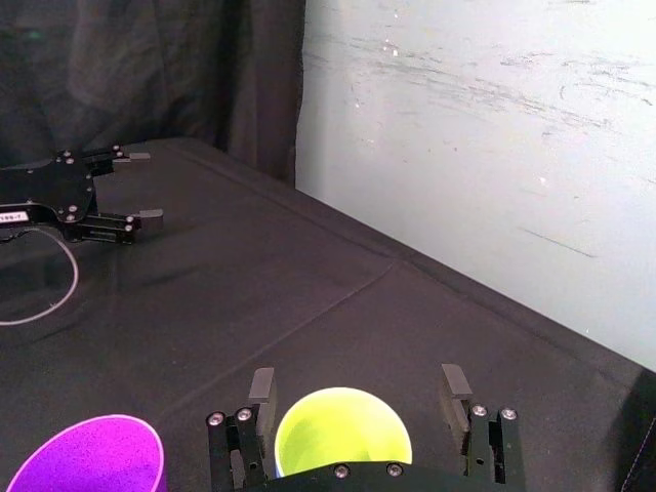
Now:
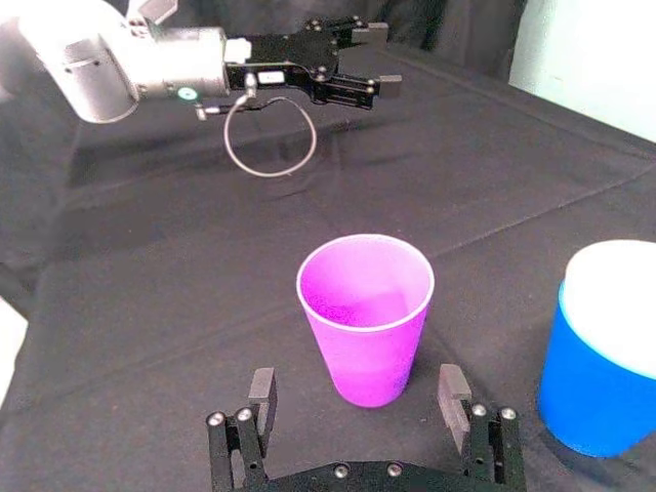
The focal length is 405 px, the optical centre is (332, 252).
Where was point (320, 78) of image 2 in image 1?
[70, 219]
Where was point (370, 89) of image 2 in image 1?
[128, 227]
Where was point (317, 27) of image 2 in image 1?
[69, 159]
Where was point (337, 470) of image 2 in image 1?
on the gripper
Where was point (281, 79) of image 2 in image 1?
[24, 218]
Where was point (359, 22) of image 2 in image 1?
[119, 152]
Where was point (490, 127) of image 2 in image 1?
[270, 232]
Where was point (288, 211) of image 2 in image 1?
[48, 356]
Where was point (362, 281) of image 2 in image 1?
[104, 461]
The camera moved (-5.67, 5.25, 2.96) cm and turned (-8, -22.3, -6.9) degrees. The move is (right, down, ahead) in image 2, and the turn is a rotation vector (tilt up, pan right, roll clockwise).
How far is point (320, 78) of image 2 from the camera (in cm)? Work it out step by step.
Match in image 1: (70, 219)
Lens distortion: small
Corrected for the turn = (70, 219) rotated by (8, 22.3, 6.9) degrees = (261, 151)
Parallax in y = 151 - 78 = 73 px
Pixels from centre = 151 - 252 = -101 px
Depth = (focal length * move down - pixels from centre * move ahead) / parallax = (405 * 5.25 - (-101) * 2.96) / 73 = (2126.25 - (-298.96)) / 73 = 2425.21 / 73 = 33.2 cm
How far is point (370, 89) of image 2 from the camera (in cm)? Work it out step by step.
Match in image 1: (128, 227)
Lens distortion: small
Corrected for the turn = (128, 227) rotated by (8, 22.3, 6.9) degrees = (306, 161)
Parallax in y = 161 - 89 = 72 px
Pixels from centre = 161 - 252 = -91 px
Depth = (focal length * move down - pixels from centre * move ahead) / parallax = (405 * 5.25 - (-91) * 2.96) / 72 = (2126.25 - (-269.36)) / 72 = 2395.61 / 72 = 33.3 cm
